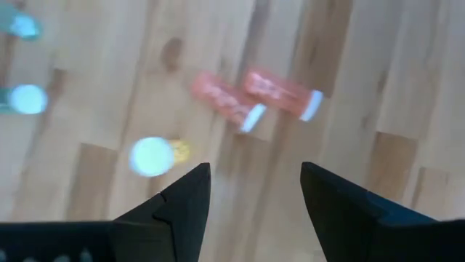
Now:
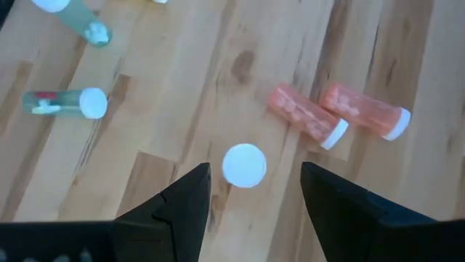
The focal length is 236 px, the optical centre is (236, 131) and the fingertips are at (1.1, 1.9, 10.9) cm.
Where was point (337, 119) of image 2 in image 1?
[254, 104]
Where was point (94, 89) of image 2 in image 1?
[27, 86]
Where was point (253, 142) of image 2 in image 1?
[183, 127]
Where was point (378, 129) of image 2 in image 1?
[295, 110]
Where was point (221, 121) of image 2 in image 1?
[154, 109]
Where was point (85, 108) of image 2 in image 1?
[19, 106]
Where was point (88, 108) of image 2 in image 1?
[22, 105]
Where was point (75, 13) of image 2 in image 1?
out of view
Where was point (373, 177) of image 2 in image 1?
[294, 155]
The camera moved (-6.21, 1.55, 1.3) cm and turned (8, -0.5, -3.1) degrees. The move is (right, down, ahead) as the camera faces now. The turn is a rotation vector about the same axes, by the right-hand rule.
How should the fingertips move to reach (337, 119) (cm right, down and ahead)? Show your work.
Match in image 1: (254, 104)
Lens distortion: small
With the camera's turn undone = (254, 104) rotated by (-8, 0.5, 3.1) degrees = (257, 138)
Disparity in x = 257 − 337 = -80 px
Pixels from centre = 257 − 236 = 21 px
Depth = (focal length × move right − pixels from centre × move ahead) / disparity = (236 × (-6.21) − 21 × 1.3) / (-80) = (-1465.56 − 27.3) / (-80) = -1492.86 / (-80) = 18.7 cm
Right of the camera = (x − centre x) × depth / focal length = (337 − 236) × 18.7 / 236 = 8.0 cm
Down from the camera = (y − centre y) × depth / focal length = (119 − 131) × 18.7 / 236 = -1.0 cm
From the fingertips = (right, down, depth) − fingertips = (8.0, -1.0, 18.7) − (1.1, 1.9, 10.9) = (6.9, -2.9, 7.8) cm
Between the fingers? no
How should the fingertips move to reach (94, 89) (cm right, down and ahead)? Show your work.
Match in image 1: (27, 86)
Lens distortion: small
With the camera's turn undone = (27, 86) rotated by (-8, 0.5, 3.1) degrees = (36, 109)
Disparity in x = 36 − 94 = -58 px
Pixels from centre = 36 − 236 = -200 px
Depth = (focal length × move right − pixels from centre × move ahead) / disparity = (236 × (-6.21) − (-200) × 1.3) / (-58) = (-1465.56 − (-260)) / (-58) = -1205.56 / (-58) = 20.8 cm
Right of the camera = (x − centre x) × depth / focal length = (94 − 236) × 20.8 / 236 = -12.5 cm
Down from the camera = (y − centre y) × depth / focal length = (89 − 131) × 20.8 / 236 = -3.7 cm
From the fingertips = (right, down, depth) − fingertips = (-12.5, -3.7, 20.8) − (1.1, 1.9, 10.9) = (-13.6, -5.6, 9.9) cm
Between the fingers? no
